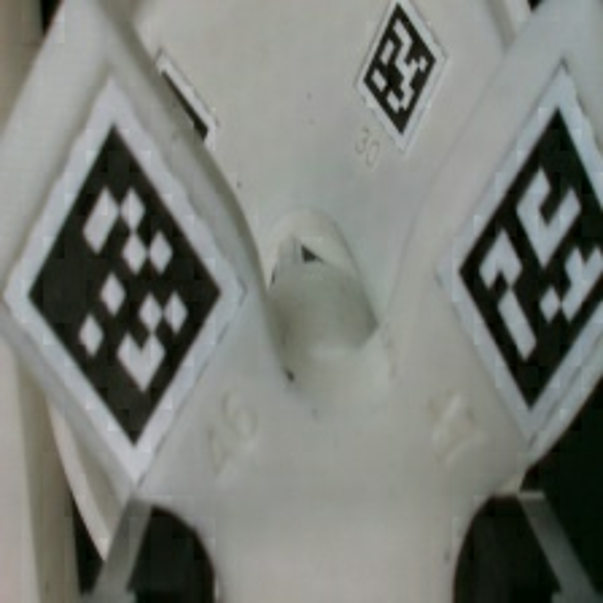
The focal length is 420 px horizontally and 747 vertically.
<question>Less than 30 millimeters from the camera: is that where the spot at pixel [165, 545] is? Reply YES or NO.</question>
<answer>NO</answer>
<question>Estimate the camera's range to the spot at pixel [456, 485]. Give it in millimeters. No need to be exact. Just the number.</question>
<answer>71</answer>
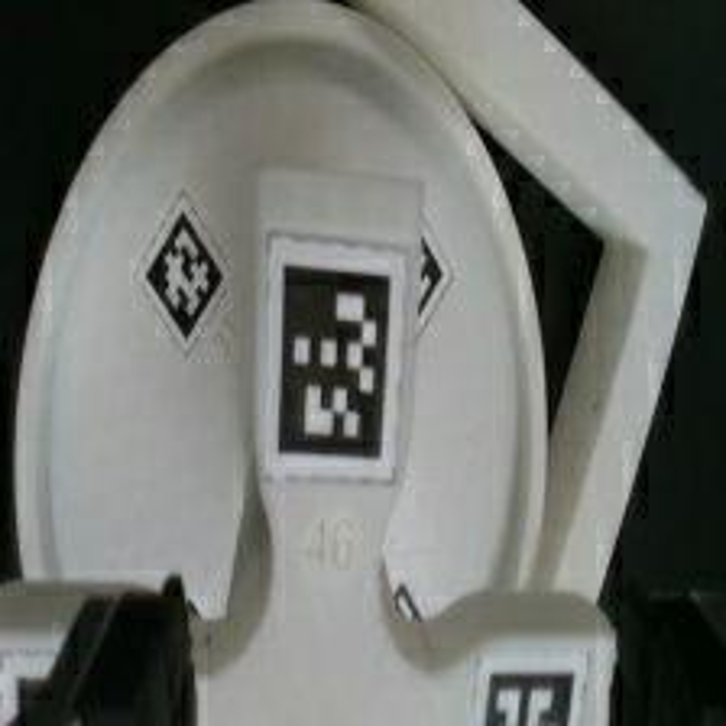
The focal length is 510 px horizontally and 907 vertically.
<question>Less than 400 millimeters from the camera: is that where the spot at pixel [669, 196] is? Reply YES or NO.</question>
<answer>YES</answer>
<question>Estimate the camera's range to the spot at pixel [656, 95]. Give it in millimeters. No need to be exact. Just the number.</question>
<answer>224</answer>
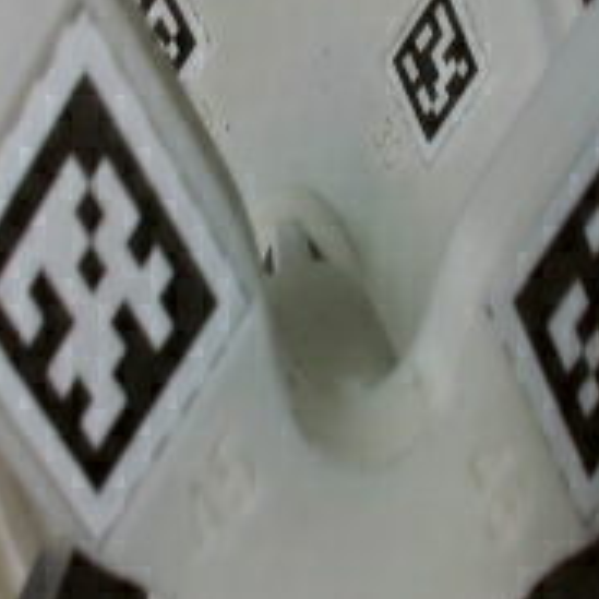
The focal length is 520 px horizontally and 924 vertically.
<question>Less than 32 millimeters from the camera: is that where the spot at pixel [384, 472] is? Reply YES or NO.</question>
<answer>NO</answer>
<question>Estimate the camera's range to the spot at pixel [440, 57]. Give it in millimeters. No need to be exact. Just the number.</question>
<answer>166</answer>
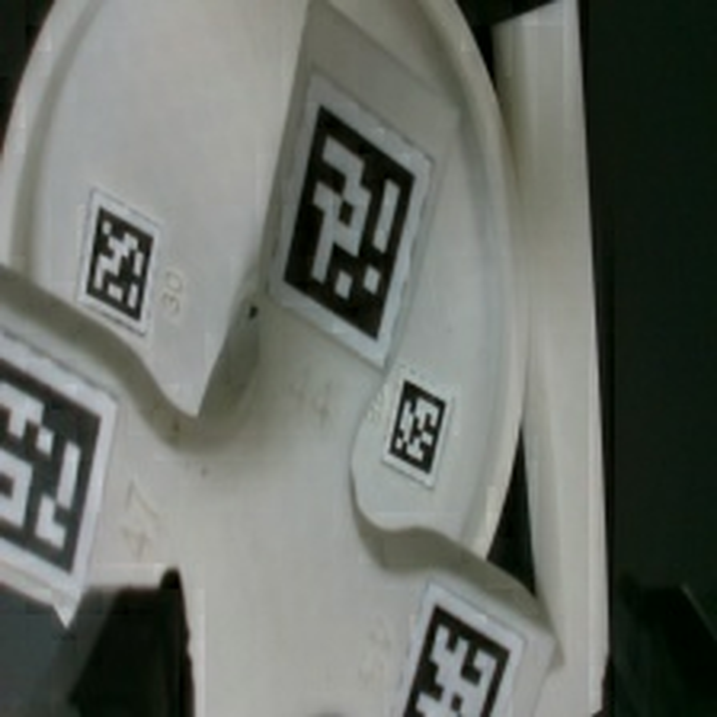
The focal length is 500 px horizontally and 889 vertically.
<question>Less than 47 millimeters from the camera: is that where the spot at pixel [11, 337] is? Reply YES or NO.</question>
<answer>NO</answer>
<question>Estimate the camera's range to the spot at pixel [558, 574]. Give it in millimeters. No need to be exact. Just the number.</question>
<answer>214</answer>
